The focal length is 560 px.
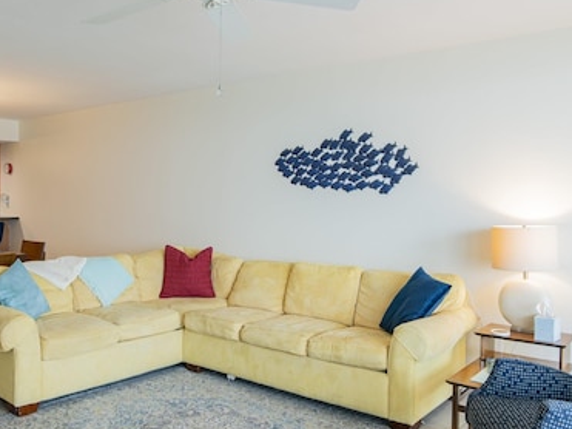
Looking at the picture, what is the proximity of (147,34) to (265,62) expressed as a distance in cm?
113

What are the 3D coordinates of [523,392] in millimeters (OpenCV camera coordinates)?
(1105, 832, 2662)

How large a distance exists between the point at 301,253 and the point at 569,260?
206cm

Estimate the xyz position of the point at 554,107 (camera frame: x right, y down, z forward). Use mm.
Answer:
(1735, -696, 3688)

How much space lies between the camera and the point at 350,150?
4534 millimetres

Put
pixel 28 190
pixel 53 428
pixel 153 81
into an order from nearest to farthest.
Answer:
pixel 53 428
pixel 153 81
pixel 28 190

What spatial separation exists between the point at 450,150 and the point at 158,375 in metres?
2.80

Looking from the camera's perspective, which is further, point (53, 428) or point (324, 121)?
point (324, 121)

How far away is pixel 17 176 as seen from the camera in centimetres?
769

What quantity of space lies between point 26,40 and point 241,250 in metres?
2.54

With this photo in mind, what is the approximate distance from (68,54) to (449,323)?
3366mm

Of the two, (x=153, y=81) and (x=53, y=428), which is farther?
(x=153, y=81)

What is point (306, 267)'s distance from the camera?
180 inches

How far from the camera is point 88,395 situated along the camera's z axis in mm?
3814

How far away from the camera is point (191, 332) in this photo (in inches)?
174

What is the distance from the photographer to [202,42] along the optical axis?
12.9ft

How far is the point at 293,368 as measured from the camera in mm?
3785

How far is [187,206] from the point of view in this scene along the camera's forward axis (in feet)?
18.6

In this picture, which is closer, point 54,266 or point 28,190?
point 54,266

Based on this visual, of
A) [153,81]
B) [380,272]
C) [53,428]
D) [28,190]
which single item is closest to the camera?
[53,428]

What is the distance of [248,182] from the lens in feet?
17.0

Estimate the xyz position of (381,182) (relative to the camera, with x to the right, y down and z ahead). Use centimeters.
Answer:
(75, -25, 440)

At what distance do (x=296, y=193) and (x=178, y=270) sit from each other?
4.24 ft
